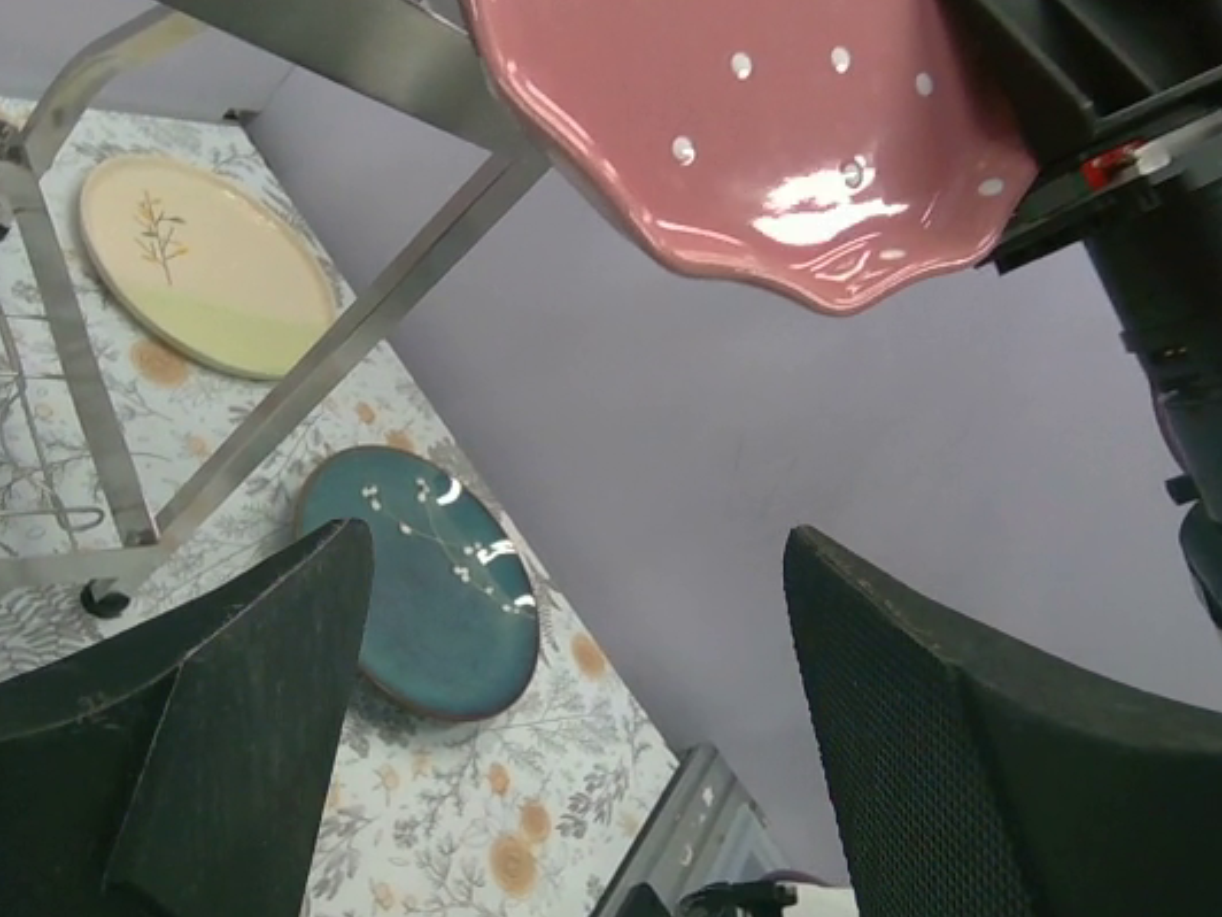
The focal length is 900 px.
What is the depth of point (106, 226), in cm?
62.3
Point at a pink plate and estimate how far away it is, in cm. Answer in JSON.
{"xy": [726, 51], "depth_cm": 22.2}
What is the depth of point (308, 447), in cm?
66.4
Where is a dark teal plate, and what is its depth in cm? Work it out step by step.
Position in the image: (451, 637)
Endpoints: (362, 450), (491, 717)
Size in the image = sqrt((491 - 362)**2 + (717 - 450)**2) = 297 px
Actual size ~ 21.2 cm
Distance from the camera = focal length * actual size / size in the image = 900 * 21.2 / 297 = 64.2 cm
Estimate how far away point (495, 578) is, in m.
0.707
